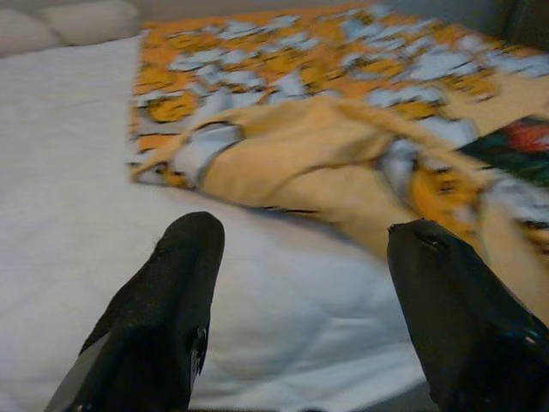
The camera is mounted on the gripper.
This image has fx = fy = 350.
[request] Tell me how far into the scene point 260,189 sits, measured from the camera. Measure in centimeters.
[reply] 38.7 cm
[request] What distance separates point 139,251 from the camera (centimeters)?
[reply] 38.6 cm
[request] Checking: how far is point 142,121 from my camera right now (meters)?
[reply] 0.606 m
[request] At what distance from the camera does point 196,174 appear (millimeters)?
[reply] 422 mm
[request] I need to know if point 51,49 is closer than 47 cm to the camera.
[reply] nope
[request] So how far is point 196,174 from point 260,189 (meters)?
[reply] 0.088 m
